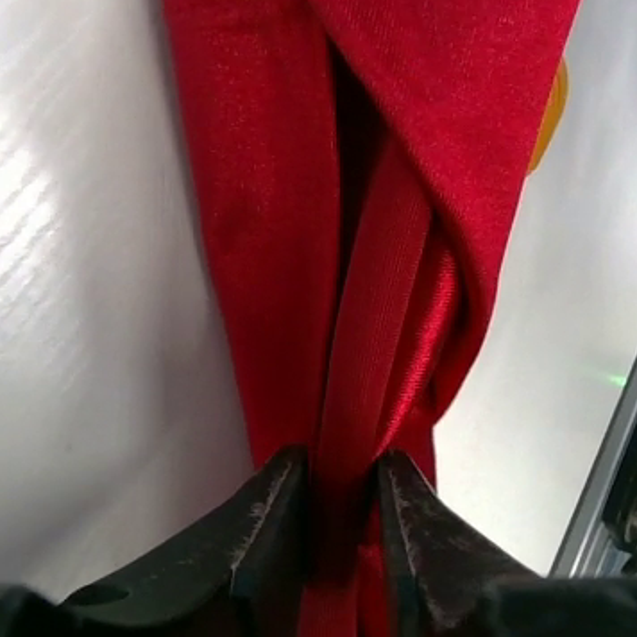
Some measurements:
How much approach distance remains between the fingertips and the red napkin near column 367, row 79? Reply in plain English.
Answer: The axial distance from the jaws to the red napkin near column 367, row 79 is 3.8 cm.
